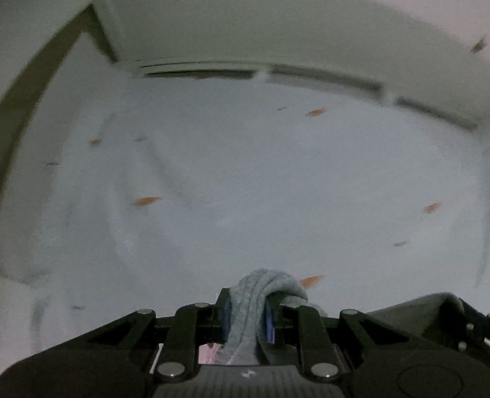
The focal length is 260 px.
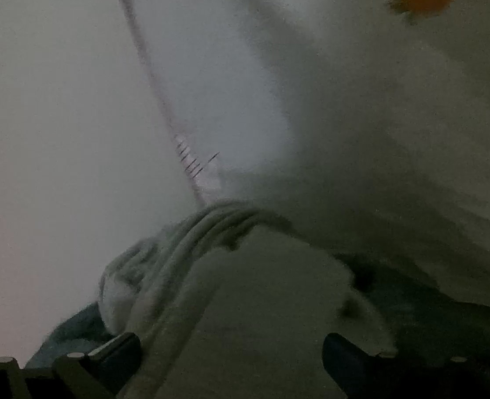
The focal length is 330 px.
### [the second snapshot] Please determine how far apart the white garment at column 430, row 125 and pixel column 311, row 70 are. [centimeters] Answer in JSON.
{"value_cm": 11.2}

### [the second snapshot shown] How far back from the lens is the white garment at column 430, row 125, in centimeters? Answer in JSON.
{"value_cm": 24.2}

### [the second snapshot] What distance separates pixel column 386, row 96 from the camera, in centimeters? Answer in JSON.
{"value_cm": 25.0}

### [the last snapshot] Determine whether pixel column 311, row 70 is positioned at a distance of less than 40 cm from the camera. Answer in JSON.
{"value": true}

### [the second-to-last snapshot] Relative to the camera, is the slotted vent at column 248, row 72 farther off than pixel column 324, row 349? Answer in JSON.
{"value": true}

